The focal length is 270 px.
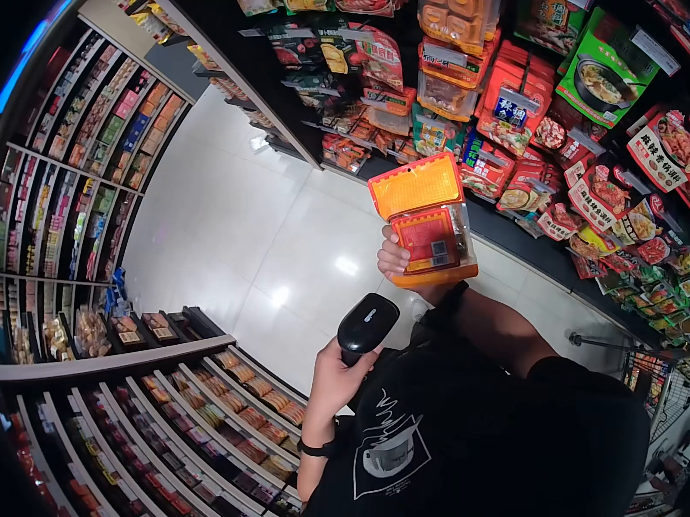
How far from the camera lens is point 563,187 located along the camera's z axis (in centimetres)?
67.7

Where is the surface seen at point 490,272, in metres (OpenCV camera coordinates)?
(0.874, 0.084, 1.426)

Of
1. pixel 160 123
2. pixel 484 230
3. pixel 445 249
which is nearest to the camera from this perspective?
pixel 445 249

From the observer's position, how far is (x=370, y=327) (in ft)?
1.20

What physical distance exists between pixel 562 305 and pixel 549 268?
0.28 meters

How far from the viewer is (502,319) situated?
1.322 feet

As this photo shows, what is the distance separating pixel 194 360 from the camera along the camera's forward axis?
4.512ft

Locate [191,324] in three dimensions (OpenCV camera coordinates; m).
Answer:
(-1.178, 0.494, 1.723)

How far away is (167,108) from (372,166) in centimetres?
228.7

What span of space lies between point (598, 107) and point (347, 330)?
720 millimetres

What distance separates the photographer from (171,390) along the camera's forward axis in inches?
39.49

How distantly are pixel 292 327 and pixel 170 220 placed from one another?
1.56 m

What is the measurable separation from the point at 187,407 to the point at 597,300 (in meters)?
2.43

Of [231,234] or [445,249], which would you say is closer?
[445,249]

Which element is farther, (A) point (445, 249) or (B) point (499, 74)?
(B) point (499, 74)

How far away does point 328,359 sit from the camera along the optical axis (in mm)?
368

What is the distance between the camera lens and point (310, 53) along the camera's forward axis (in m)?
0.81

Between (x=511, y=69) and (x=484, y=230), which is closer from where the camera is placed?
(x=511, y=69)

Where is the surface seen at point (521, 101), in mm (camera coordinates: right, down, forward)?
(386, -359, 417)

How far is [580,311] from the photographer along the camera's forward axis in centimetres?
117.5

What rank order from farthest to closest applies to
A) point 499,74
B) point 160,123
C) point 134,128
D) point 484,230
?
point 160,123 > point 134,128 > point 484,230 > point 499,74

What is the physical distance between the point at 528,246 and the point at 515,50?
1.17m

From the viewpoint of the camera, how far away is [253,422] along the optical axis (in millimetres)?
1185
